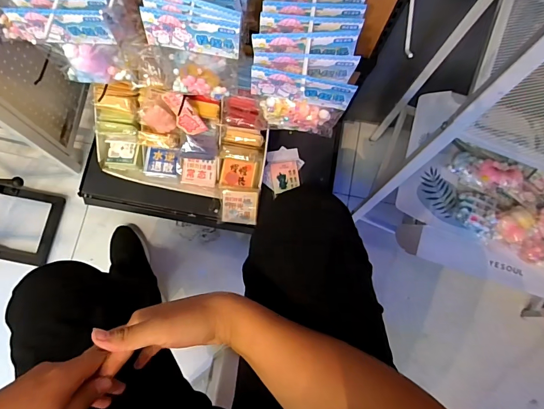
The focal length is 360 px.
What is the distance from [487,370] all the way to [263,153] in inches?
33.55

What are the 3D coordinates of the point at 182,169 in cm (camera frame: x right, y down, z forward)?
(-23.9, -9.2, 93.4)

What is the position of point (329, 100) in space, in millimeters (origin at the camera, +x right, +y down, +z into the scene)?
(72, -133, 474)

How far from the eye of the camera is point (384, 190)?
734 millimetres

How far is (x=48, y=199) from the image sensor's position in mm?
1018

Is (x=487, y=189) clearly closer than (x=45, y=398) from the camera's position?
No

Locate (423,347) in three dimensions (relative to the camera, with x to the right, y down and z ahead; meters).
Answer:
(0.416, 0.397, 1.045)

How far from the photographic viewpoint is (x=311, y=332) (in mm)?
394

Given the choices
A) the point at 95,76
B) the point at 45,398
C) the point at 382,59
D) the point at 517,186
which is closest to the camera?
the point at 45,398

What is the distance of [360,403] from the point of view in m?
0.34

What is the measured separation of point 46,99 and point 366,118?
0.92 m

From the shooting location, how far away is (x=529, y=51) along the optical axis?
373mm

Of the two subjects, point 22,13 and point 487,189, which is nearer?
point 22,13

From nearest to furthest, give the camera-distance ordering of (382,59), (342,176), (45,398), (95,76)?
(45,398) → (95,76) → (382,59) → (342,176)

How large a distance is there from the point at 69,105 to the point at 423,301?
3.751 feet

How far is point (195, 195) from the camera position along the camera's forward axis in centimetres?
95.6

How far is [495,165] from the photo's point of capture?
807mm

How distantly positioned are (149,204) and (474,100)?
79.1 cm

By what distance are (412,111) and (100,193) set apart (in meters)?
0.85

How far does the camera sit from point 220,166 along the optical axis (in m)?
0.97

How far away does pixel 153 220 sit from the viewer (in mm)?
1066

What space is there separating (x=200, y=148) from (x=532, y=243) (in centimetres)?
72.5

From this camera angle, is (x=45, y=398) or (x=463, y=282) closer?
(x=45, y=398)
